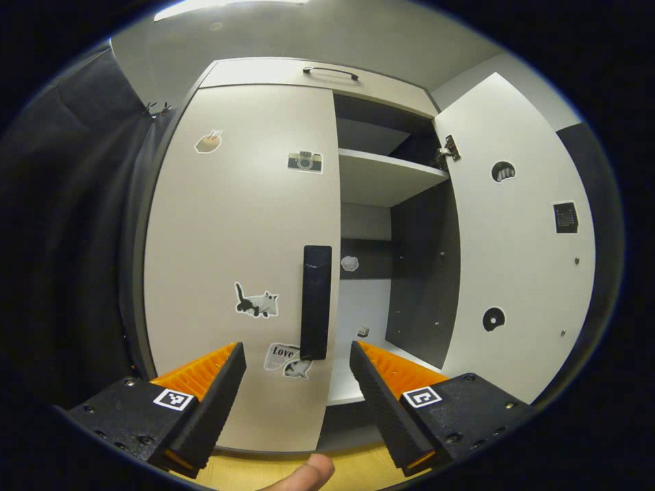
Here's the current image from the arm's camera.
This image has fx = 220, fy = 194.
In this image, the depth of the white shelves seen at (385, 178) is roughly 0.394 metres.
For pixel (165, 362) versus pixel (269, 399), closer to the camera is pixel (165, 362).
The distance from the white shelves seen at (385, 178) to the black vertical handle seen at (314, 303) is 0.302 metres.
Subtracting the depth of the black vertical handle seen at (314, 303) from that of pixel (307, 126) gives 0.057 metres.
